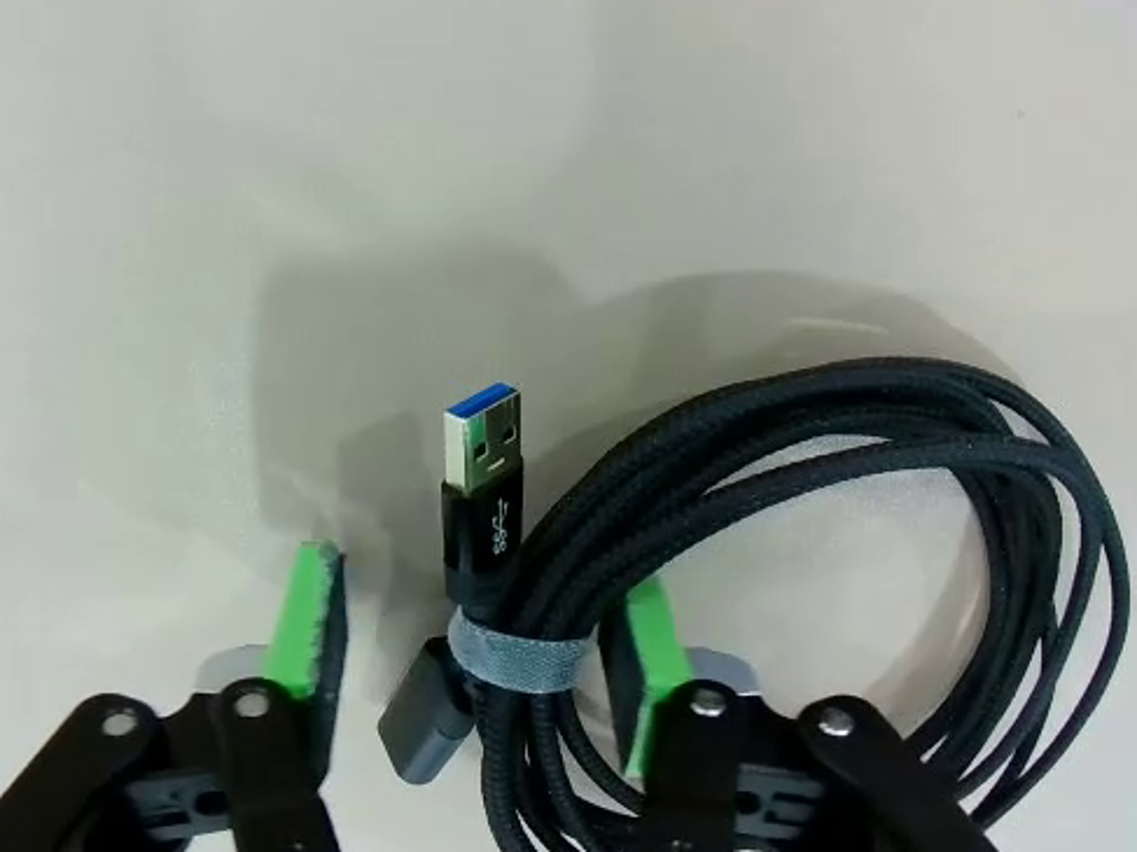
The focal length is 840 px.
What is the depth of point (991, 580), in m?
0.150
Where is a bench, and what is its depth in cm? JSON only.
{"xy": [54, 134], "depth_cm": 12.9}
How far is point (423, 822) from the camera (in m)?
0.190
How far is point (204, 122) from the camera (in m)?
0.128
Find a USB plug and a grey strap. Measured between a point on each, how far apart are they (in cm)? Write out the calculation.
USB plug: at (486, 461), depth ≈ 12.1 cm
Grey strap: at (510, 659), depth ≈ 13.0 cm
Gap in the image plane ≈ 3.4 cm
Depth gap = 13.0 - 12.1 = 0.9 cm
Distance = √(gap in the image plane² + depth gap²) = √(3.4² + 0.9²) = 3.5 cm
